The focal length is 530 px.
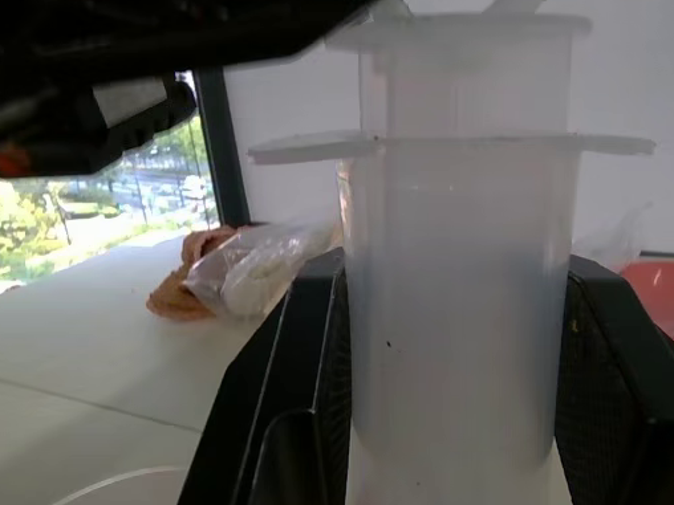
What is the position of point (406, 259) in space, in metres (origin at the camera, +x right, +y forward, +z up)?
(0.010, 0.075, -0.001)

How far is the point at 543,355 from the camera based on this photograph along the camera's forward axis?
77 mm

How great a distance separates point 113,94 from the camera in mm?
113

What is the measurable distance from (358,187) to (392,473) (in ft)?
0.153

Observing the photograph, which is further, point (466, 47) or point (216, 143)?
point (216, 143)

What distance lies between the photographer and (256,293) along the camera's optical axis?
49.4cm

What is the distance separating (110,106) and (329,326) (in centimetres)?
7.4

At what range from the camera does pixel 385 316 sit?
7.9 cm

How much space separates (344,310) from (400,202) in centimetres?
2.0

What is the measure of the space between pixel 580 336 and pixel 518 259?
14 millimetres

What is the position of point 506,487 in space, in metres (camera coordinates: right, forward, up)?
(0.027, 0.083, -0.037)

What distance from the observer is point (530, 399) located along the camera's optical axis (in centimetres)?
7.8

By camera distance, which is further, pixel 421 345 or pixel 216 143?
pixel 216 143

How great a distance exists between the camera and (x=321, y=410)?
63 millimetres

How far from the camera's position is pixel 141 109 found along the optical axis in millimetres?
124

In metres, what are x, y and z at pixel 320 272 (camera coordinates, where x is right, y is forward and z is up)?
(-0.003, 0.086, -0.003)

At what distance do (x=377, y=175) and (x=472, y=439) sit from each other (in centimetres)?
4.3

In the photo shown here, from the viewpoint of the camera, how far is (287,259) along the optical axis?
497 mm

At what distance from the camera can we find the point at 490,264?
0.240 ft

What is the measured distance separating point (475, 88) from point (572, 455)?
2.11 inches
